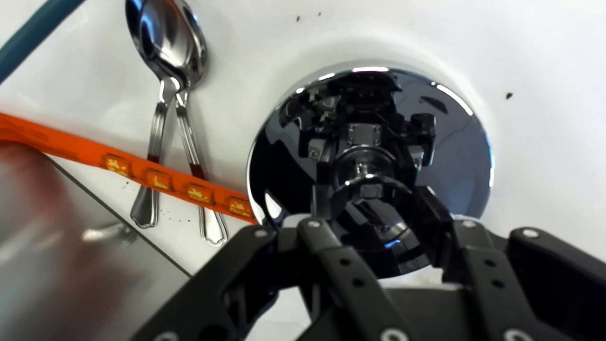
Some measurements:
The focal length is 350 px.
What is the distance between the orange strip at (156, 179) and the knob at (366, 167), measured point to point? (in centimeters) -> 13.3 centimeters
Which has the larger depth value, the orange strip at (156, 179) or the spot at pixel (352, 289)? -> the orange strip at (156, 179)
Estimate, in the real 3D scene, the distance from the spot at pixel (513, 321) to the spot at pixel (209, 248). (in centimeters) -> 22.0 centimeters
